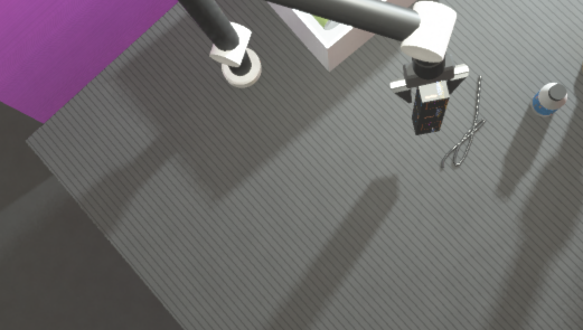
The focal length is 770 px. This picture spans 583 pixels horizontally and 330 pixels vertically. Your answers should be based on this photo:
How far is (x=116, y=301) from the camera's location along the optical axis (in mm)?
2396

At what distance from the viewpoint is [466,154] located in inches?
61.69

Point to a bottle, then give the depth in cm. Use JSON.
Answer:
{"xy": [548, 100], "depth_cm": 148.8}

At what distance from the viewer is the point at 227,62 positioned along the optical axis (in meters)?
1.45

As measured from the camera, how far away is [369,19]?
3.533 feet

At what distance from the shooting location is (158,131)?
1.62 meters

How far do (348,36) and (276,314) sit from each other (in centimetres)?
56.8

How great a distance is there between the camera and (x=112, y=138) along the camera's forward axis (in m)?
1.63

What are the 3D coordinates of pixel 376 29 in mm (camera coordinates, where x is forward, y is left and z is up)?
(1087, -119, 190)

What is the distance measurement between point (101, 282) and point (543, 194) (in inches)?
56.06

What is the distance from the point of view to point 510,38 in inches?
63.03

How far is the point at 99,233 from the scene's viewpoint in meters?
2.43

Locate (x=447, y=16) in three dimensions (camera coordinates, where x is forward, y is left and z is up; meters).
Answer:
(1.083, -0.216, 0.207)
